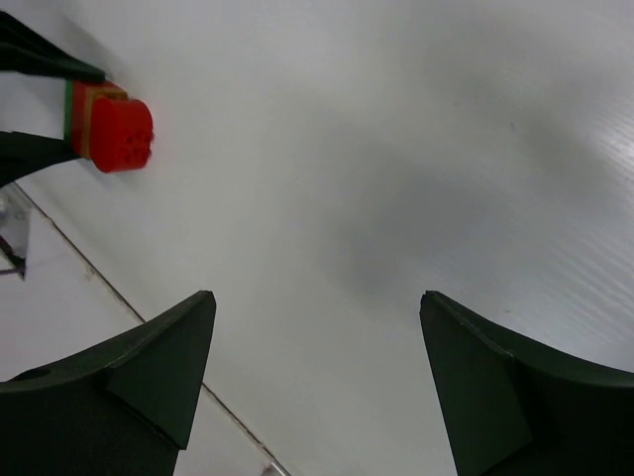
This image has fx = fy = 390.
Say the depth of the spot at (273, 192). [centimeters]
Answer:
28.6cm
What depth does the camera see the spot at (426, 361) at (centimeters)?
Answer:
25.8cm
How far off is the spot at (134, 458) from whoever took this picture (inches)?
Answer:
3.3in
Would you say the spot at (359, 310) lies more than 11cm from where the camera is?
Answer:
Yes
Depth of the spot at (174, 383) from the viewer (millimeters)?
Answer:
108mm
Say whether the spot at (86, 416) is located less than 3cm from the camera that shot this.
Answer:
No
